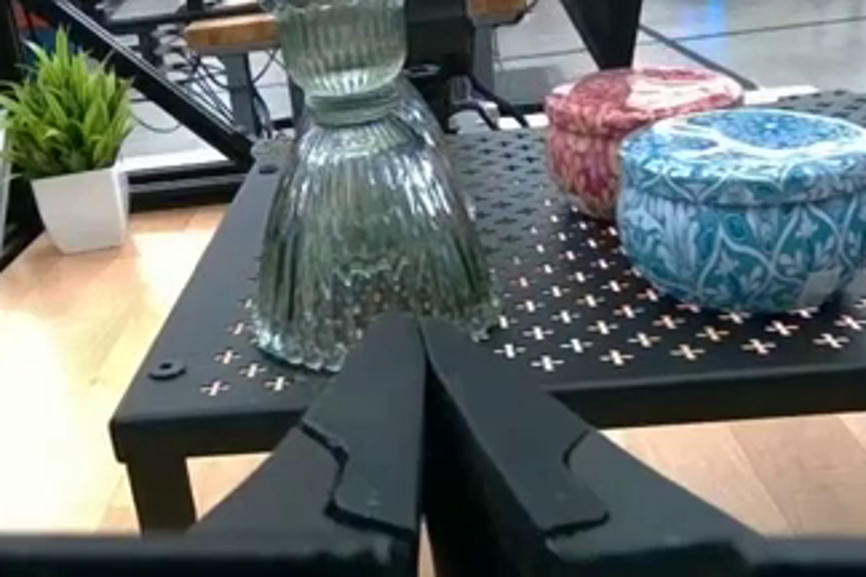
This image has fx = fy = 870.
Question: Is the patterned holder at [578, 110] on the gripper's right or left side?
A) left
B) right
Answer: B

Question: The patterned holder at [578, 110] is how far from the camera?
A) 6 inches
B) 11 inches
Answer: B

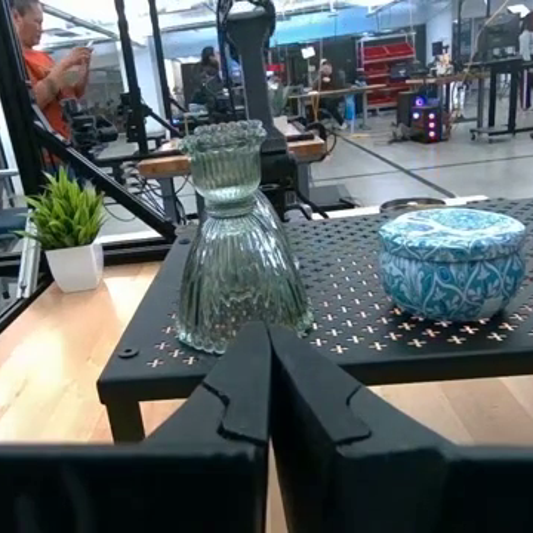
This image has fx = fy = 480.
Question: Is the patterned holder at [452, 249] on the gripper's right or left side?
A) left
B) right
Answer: B

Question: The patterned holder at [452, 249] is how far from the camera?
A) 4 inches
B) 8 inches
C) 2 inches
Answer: B

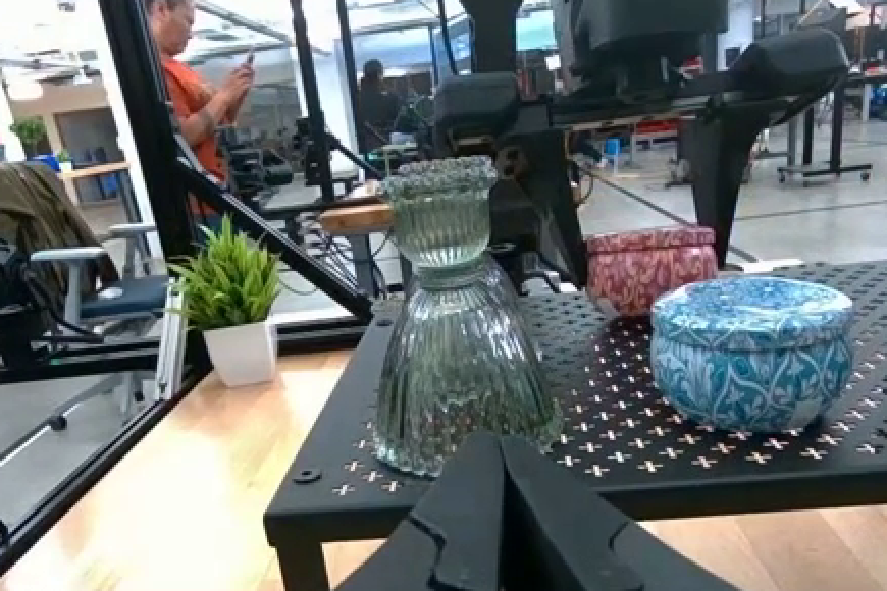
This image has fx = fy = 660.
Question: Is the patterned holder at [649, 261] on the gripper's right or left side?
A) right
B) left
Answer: A

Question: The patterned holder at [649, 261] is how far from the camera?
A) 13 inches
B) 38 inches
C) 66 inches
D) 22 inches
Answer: A

